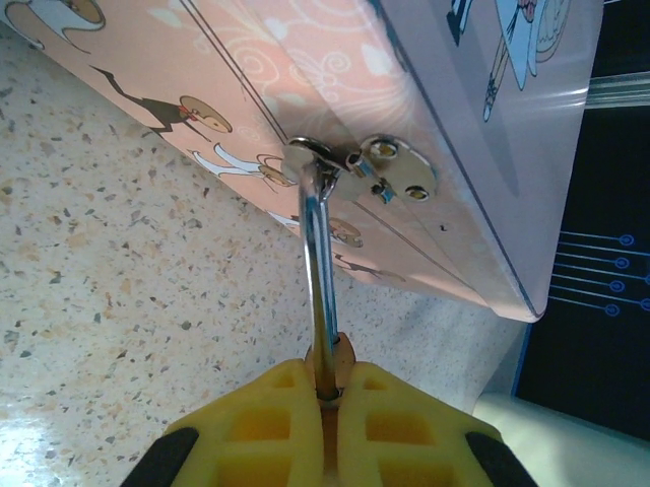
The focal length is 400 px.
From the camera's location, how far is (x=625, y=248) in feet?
1.935

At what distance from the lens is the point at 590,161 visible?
2.159 ft

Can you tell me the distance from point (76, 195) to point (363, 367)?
0.296ft

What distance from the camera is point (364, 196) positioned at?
9.9cm

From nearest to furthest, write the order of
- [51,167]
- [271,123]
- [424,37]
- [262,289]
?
[424,37] < [271,123] < [51,167] < [262,289]

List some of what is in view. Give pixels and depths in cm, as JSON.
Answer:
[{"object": "thin silver shackle", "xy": [320, 264], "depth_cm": 8.0}, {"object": "metal hasp", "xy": [391, 172], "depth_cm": 8.3}]

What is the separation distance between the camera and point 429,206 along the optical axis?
92mm

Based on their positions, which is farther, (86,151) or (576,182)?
(576,182)

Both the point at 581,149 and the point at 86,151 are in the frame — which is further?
the point at 581,149

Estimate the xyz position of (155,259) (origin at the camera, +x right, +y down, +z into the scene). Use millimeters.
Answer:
(-55, 5, 129)

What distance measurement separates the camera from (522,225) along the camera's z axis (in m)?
0.120

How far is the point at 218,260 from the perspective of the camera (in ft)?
0.486

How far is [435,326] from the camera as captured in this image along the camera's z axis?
31.2 cm

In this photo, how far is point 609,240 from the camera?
0.604 meters

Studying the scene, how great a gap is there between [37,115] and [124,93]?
2.5 cm

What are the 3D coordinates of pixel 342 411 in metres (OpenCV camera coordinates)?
(0.003, 0.029, 0.069)

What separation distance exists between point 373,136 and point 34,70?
0.291 ft

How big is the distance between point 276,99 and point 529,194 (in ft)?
0.295
